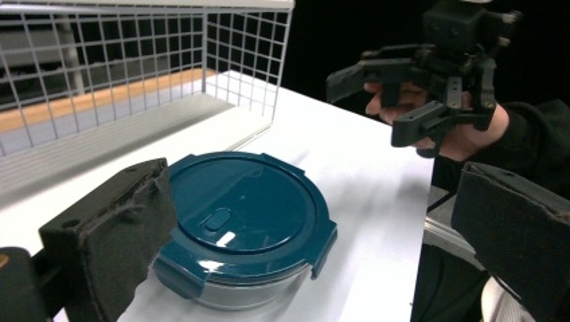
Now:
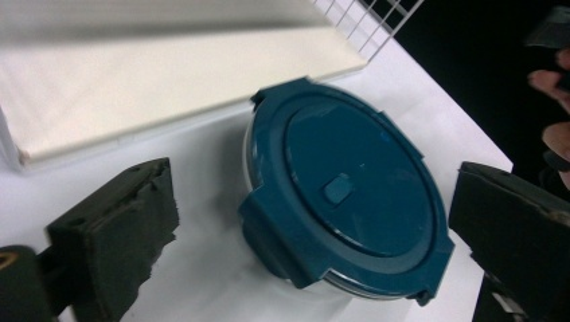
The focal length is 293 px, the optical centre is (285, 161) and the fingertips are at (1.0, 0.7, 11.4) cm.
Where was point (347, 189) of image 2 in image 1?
[226, 217]
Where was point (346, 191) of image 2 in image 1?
[225, 218]
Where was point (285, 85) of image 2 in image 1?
[177, 163]
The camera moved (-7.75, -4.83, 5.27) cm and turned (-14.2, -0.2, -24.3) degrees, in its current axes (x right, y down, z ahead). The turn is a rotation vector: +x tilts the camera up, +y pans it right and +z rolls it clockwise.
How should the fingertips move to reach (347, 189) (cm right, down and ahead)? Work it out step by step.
Match in image 1: (226, 217)
Lens distortion: small
With the camera's turn undone = (226, 217) rotated by (14.2, 0.2, 24.3) degrees = (225, 117)
Shift in x = 225 − 347 = -122 px
Pixels from centre = 225 − 285 = -60 px
Depth = (focal length × move right − pixels from centre × move ahead) / shift = (293 × (-7.75) − (-60) × 5.27) / (-122) = (-2270.75 − (-316.2)) / (-122) = -1954.55 / (-122) = 16.0 cm
Right of the camera = (x − centre x) × depth / focal length = (347 − 285) × 16.0 / 293 = 3.4 cm
Down from the camera = (y − centre y) × depth / focal length = (189 − 161) × 16.0 / 293 = 1.5 cm
Offset = (right, down, depth) − fingertips = (3.4, 1.5, 16.0) − (1.0, 0.7, 11.4) = (2.4, 0.8, 4.6) cm
Between the fingers? no
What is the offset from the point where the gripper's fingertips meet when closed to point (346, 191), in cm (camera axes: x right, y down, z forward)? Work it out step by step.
Match in image 1: (225, 218)
Lens distortion: small
With the camera's turn undone = (225, 218) rotated by (14.2, 0.2, 24.3) degrees = (224, 118)
Shift in x = 224 − 346 = -122 px
Pixels from centre = 224 − 285 = -61 px
Depth = (focal length × move right − pixels from centre × move ahead) / shift = (293 × (-7.75) − (-61) × 5.27) / (-122) = (-2270.75 − (-321.47)) / (-122) = -1949.28 / (-122) = 16.0 cm
Right of the camera = (x − centre x) × depth / focal length = (346 − 285) × 16.0 / 293 = 3.3 cm
Down from the camera = (y − centre y) × depth / focal length = (191 − 161) × 16.0 / 293 = 1.6 cm
Offset = (right, down, depth) − fingertips = (3.3, 1.6, 16.0) − (1.0, 0.7, 11.4) = (2.3, 0.9, 4.6) cm
Between the fingers? no
